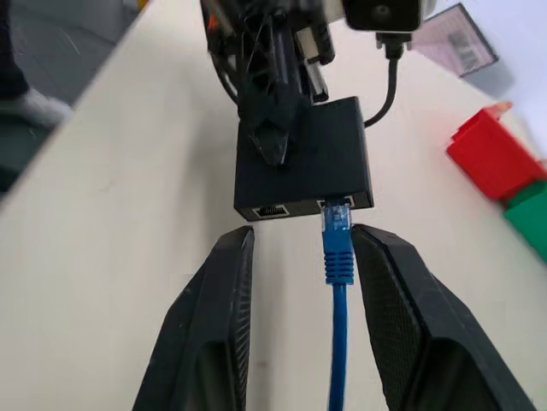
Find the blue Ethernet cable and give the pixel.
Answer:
(339,325)

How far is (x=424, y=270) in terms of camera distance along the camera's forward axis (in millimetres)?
71

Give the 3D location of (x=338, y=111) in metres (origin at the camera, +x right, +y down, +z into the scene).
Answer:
(0.029, -0.040, 0.143)

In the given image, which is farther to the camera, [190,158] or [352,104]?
[190,158]

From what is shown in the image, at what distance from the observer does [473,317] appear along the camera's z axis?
63 millimetres

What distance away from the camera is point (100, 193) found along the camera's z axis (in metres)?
0.204

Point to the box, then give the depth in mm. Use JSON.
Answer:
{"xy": [308, 163], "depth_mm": 137}

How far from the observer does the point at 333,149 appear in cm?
13.7

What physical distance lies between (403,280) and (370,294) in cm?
1.8

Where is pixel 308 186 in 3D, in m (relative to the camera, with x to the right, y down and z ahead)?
(0.015, -0.008, 0.134)

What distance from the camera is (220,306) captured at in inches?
2.56

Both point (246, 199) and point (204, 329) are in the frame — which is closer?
point (204, 329)

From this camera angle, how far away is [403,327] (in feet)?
0.213

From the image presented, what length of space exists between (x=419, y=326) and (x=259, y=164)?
0.317 feet

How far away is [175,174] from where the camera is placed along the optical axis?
238mm

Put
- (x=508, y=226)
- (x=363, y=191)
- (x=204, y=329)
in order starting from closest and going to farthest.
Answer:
(x=204, y=329), (x=363, y=191), (x=508, y=226)

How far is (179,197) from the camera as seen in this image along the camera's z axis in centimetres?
22.9

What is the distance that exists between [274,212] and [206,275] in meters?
0.074

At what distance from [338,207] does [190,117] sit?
189 mm
